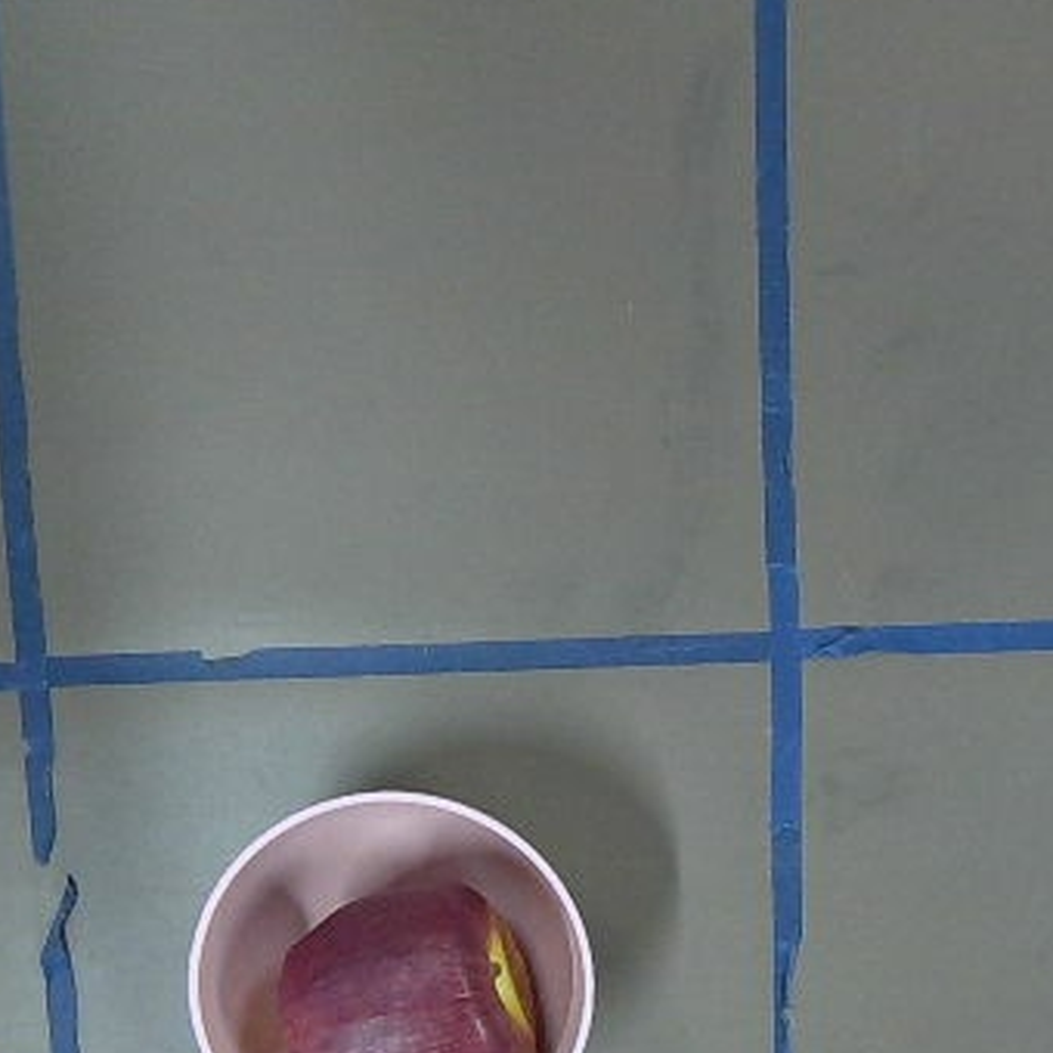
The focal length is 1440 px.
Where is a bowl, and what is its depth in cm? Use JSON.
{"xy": [243, 915], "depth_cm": 43.6}
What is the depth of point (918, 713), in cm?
47.5
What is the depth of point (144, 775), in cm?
46.7
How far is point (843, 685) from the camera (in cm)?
47.3
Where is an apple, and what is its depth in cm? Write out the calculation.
Location: (410, 1017)
Edge pixels: (283, 1043), (538, 989)
Apparent span = sqrt((538 - 283)^2 + (1043 - 989)^2) = 261 px
True span: about 7.6 cm
Depth = focal length * true span / apparent span = 1440 * 7.6 / 261 = 41.9 cm
